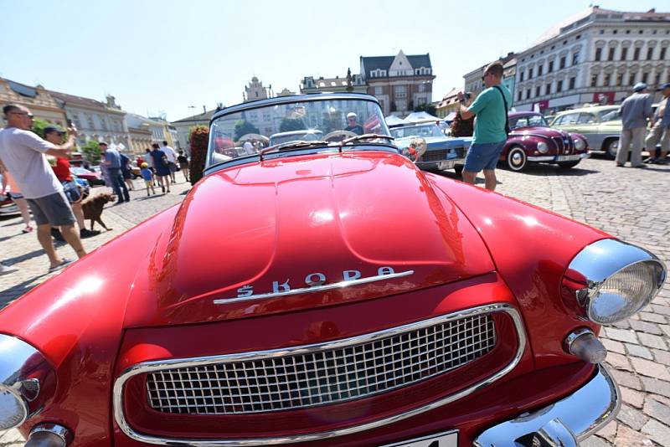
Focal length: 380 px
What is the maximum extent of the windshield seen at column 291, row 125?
Roughly 105.7 centimetres.
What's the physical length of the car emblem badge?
Roughly 51.8 centimetres.
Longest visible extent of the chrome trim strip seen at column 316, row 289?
Roughly 50.9 centimetres.
